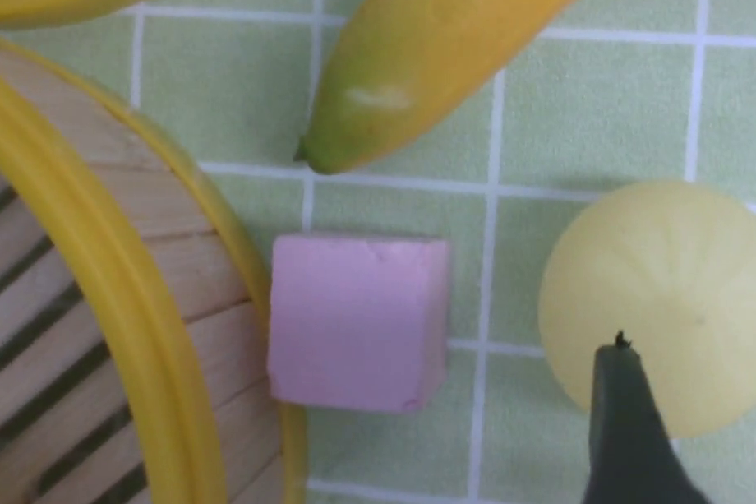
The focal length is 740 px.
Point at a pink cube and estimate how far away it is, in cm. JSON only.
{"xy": [359, 320], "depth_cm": 16.0}
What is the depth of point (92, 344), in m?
0.174
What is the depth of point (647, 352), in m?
0.156
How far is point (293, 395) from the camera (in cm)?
16.2
